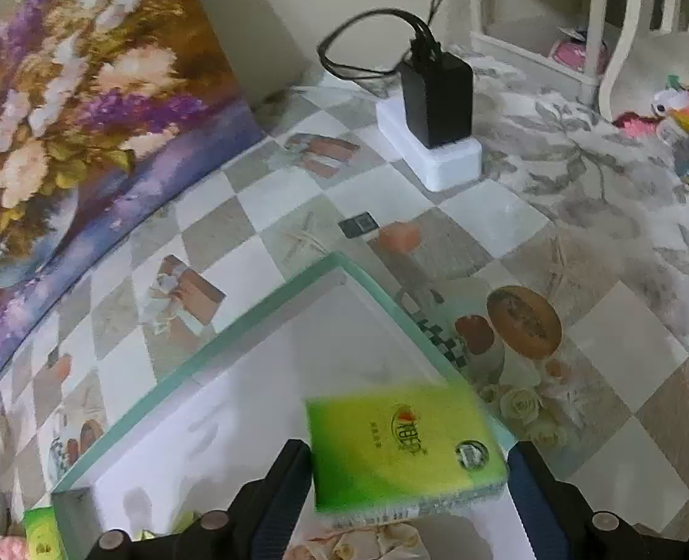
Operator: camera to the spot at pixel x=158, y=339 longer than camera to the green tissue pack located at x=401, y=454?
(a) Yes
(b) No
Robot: (a) Yes
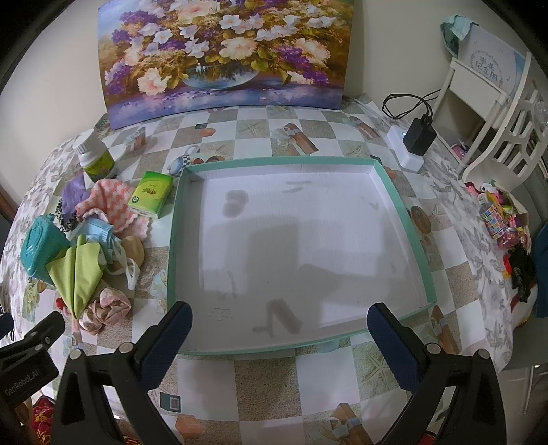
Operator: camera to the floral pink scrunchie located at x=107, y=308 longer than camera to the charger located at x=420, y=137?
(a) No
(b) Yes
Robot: (a) No
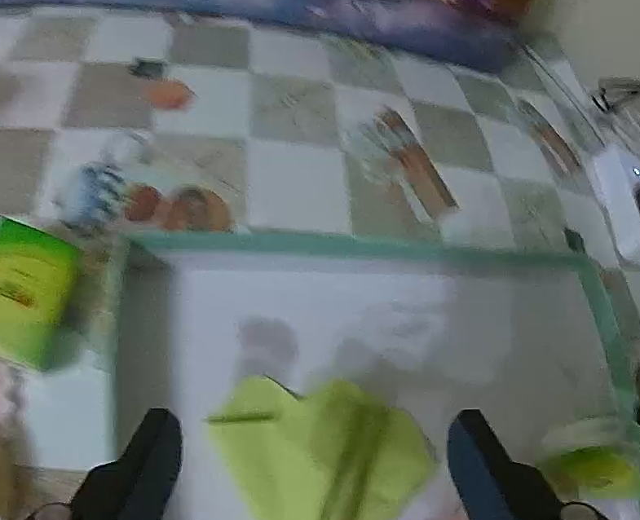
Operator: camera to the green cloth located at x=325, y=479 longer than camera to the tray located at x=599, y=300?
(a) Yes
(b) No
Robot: (b) No
